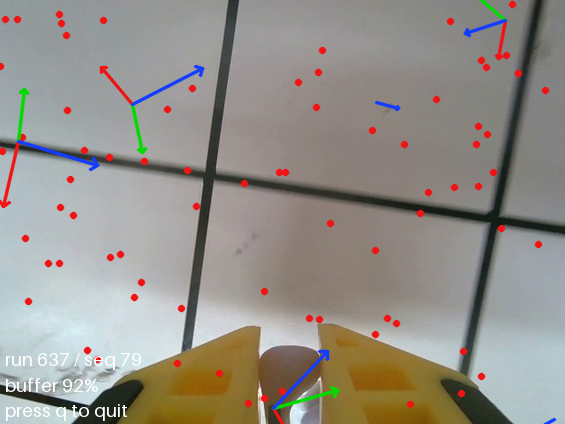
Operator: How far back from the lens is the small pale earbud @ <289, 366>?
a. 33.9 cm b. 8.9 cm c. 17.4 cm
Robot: b. 8.9 cm
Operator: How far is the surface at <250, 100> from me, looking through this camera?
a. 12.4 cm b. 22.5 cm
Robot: a. 12.4 cm
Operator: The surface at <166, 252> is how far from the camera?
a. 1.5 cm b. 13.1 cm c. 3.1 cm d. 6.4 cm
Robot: b. 13.1 cm
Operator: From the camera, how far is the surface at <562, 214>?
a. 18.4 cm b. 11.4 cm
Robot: b. 11.4 cm
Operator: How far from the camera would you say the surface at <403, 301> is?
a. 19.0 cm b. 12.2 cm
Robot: b. 12.2 cm
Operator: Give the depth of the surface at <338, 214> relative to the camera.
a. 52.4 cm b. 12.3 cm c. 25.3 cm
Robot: b. 12.3 cm
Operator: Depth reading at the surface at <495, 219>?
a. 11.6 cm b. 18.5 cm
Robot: a. 11.6 cm
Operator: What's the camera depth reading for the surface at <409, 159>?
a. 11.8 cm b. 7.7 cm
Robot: a. 11.8 cm
